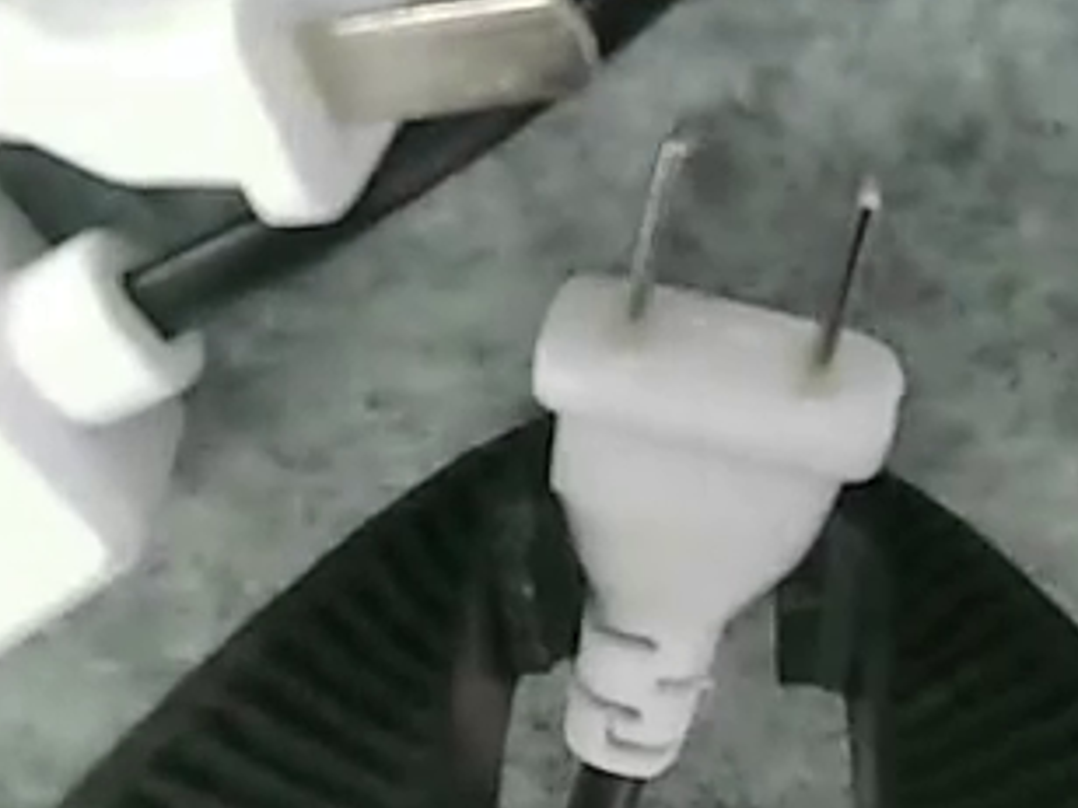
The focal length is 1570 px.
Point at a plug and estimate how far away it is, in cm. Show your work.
Location: (715, 417)
Edges: (541, 343), (815, 537)
Size in pixels = sqrt((815 - 541)^2 + (537 - 343)^2) = 336 px
Real size ≈ 2.4 cm
Distance from the camera = focal length * real size / size in pixels = 1570 * 2.4 / 336 = 11.2 cm
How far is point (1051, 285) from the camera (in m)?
0.112
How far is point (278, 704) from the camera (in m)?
0.094
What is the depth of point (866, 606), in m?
0.109
